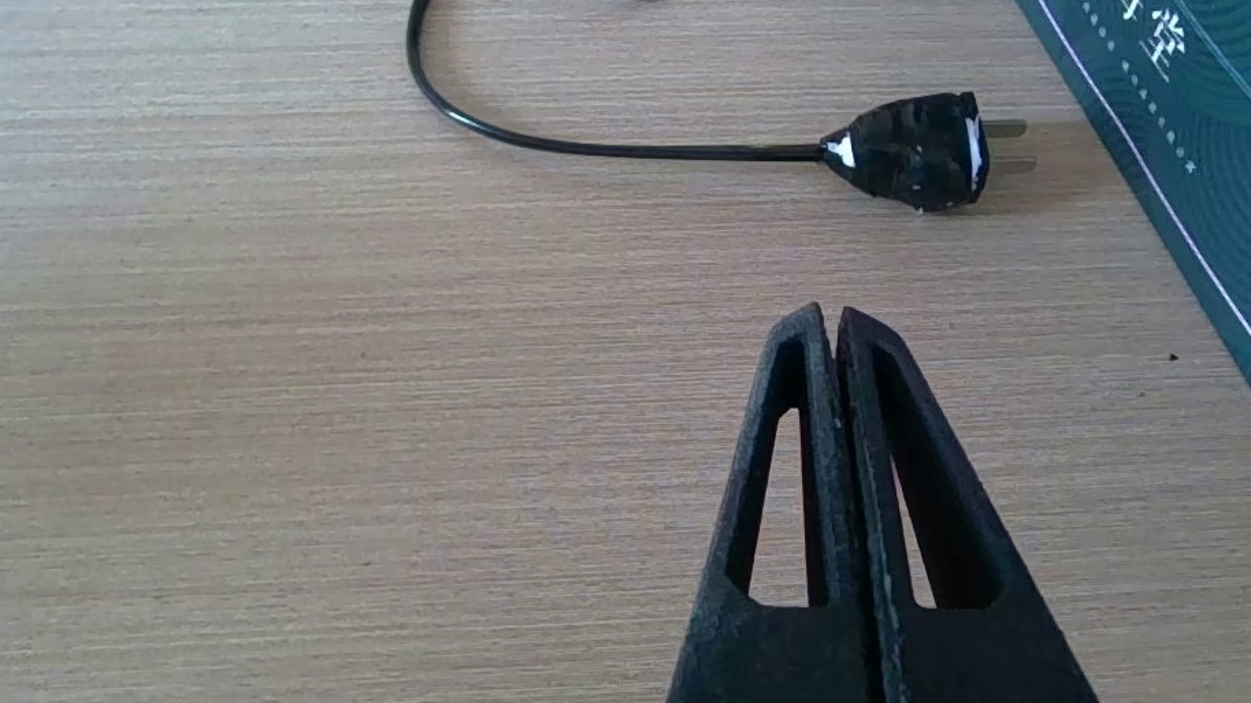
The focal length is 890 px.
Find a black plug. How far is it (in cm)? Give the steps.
Position in the image: (909, 153)
Endpoints: (916, 97), (936, 209)
Span in pixels = sqrt((936 - 916)**2 + (209 - 97)**2) = 114 px
True span ~ 3.3 cm
Distance = focal length * true span / span in pixels = 890 * 3.3 / 114 = 25.8 cm
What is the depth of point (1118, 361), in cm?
25.6
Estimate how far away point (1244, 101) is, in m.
0.233
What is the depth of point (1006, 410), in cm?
24.7
